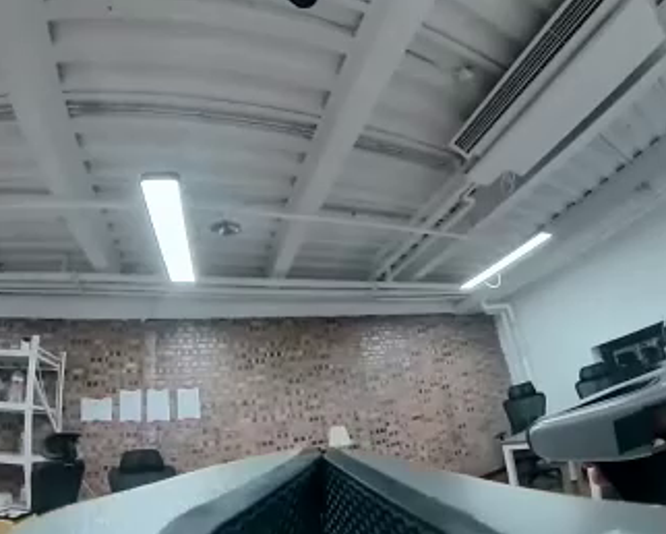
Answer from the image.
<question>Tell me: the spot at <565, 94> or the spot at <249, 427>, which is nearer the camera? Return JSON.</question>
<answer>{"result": "spot at <565, 94>"}</answer>
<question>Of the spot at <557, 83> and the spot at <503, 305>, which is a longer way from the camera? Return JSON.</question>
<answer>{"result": "spot at <503, 305>"}</answer>
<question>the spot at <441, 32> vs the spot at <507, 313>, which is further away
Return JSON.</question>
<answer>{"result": "spot at <507, 313>"}</answer>
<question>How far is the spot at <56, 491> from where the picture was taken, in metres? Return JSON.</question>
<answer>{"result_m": 1.15}</answer>
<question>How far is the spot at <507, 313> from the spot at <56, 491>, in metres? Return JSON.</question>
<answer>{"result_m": 5.25}</answer>
